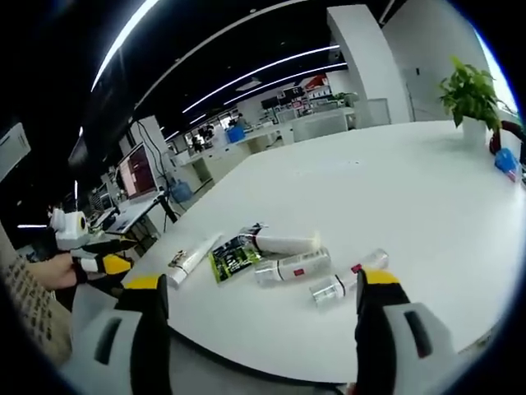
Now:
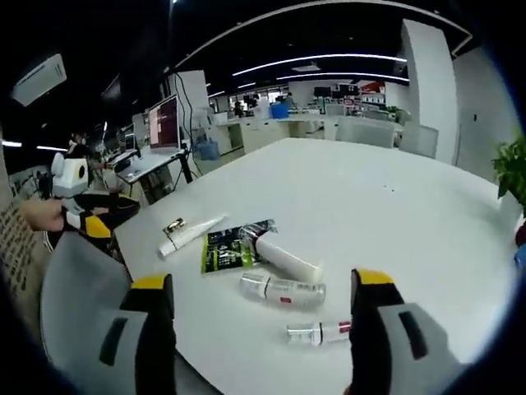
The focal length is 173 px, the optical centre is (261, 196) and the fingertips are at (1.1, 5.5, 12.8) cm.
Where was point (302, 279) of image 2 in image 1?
[305, 251]
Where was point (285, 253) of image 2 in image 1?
[283, 239]
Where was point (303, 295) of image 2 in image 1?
[311, 261]
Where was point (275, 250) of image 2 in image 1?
[273, 239]
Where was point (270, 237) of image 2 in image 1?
[265, 232]
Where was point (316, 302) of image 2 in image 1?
[325, 264]
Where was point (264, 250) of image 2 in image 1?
[264, 244]
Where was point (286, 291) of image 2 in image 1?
[296, 264]
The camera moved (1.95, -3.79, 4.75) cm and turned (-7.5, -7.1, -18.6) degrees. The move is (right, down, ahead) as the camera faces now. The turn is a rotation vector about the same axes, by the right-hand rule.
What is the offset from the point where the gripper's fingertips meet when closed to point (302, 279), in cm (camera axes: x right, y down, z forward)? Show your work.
Same point in image 1: (305, 251)
Lens distortion: too large to triangulate
Estimated depth ≈ 22.7 cm
Right of the camera ≈ 6.0 cm
Down from the camera ≈ 12.0 cm
From the fingertips = (right, down, depth) − fingertips = (6.0, 12.0, 22.7) − (1.1, 5.5, 12.8) = (4.9, 6.5, 9.9) cm
Between the fingers? no
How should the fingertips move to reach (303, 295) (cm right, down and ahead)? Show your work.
Same point in image 1: (311, 261)
Lens distortion: too large to triangulate
Estimated depth ≈ 19.4 cm
Right of the camera ≈ 5.5 cm
Down from the camera ≈ 12.7 cm
From the fingertips = (right, down, depth) − fingertips = (5.5, 12.7, 19.4) − (1.1, 5.5, 12.8) = (4.4, 7.2, 6.6) cm
Between the fingers? no
